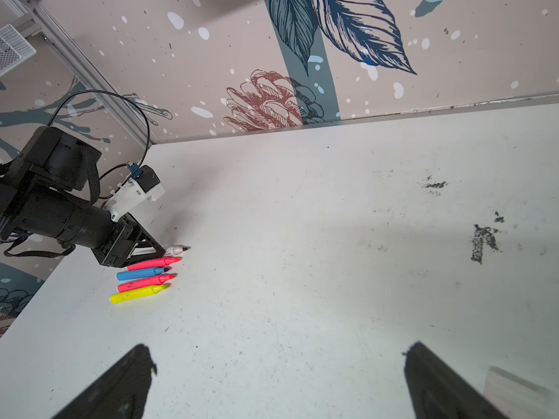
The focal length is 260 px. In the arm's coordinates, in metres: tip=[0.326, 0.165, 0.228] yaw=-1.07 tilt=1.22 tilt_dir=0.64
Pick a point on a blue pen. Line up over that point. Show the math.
Blue pen: pixel (151, 272)
Going straight down, the gripper lands at: (358, 416)
Error right in the image ≈ -0.310 m
Error up in the image ≈ 0.196 m
Image right, in the arm's axes = (cos(yaw), sin(yaw)) = (cos(-1.07), sin(-1.07)) = (0.480, -0.877)
Image up, in the arm's axes = (-sin(yaw), cos(yaw)) = (0.877, 0.480)
Move = error right · image right + error up · image up = -0.310 · (0.480, -0.877) + 0.196 · (0.877, 0.480) = (0.023, 0.366) m
Goal = tip + move = (0.326, 0.165) + (0.023, 0.366) = (0.349, 0.531) m
Length of the move = √(0.023² + 0.366²) = 0.367 m
Lined up before moving (within 0.02 m)? 0.367 ≥ 0.02, so no
